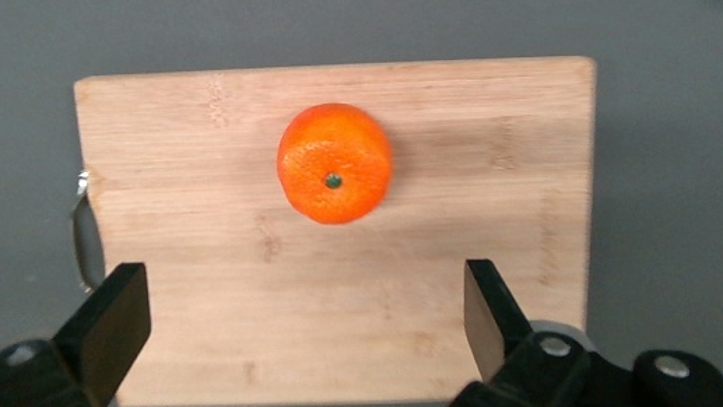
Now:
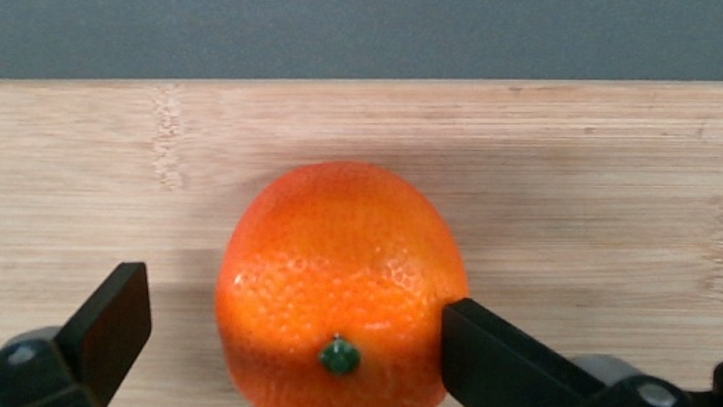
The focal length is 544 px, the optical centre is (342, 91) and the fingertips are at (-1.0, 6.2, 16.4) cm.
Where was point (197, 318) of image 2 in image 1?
[236, 192]
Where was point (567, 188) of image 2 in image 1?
[419, 116]
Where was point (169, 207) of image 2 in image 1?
[219, 136]
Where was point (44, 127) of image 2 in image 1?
[152, 99]
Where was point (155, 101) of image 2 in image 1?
[209, 82]
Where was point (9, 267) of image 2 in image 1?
[138, 171]
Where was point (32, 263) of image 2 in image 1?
[150, 168]
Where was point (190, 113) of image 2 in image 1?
[227, 88]
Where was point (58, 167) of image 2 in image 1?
[160, 118]
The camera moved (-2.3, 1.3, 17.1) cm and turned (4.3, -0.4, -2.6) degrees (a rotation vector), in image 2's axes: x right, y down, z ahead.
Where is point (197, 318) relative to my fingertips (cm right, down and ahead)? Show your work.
In image 1: (236, 192)
Lens distortion: small
Corrected for the turn = (236, 192) rotated by (-4.3, 0.4, 2.6) degrees = (233, 230)
Shift in y = 230 - 318 = -88 px
Pixels from centre = 230 - 91 = 139 px
Depth = (focal length × move down - pixels from centre × move ahead) / shift = (544 × 1.3 - 139 × 17.1) / (-88) = (707.2 - 2376.9) / (-88) = -1669.7 / (-88) = 19.0 cm
Right of the camera = (x - centre x) × depth / focal length = (197 - 342) × 19.0 / 544 = -5.1 cm
Down from the camera = (y - centre y) × depth / focal length = (318 - 91) × 19.0 / 544 = 7.9 cm
Offset = (right, down, depth) - fingertips = (-5.1, 7.9, 19.0) - (-1.0, 6.2, 16.4) = (-4.1, 1.7, 2.6) cm
Between the fingers? no
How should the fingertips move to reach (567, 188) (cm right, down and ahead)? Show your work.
In image 1: (419, 116)
Lens distortion: small
Corrected for the turn = (419, 116) rotated by (-4.3, 0.4, 2.6) degrees = (421, 161)
Shift in x = 421 - 567 = -146 px
Pixels from centre = 421 - 342 = 79 px
Depth = (focal length × move right - pixels from centre × move ahead) / shift = (544 × (-2.3) - 79 × 17.1) / (-146) = (-1251.2 - 1350.9) / (-146) = -2602.1 / (-146) = 17.8 cm
Right of the camera = (x - centre x) × depth / focal length = (567 - 342) × 17.8 / 544 = 7.4 cm
Down from the camera = (y - centre y) × depth / focal length = (188 - 91) × 17.8 / 544 = 3.2 cm
Offset = (right, down, depth) - fingertips = (7.4, 3.2, 17.8) - (-1.0, 6.2, 16.4) = (8.4, -3.0, 1.4) cm
Between the fingers? no
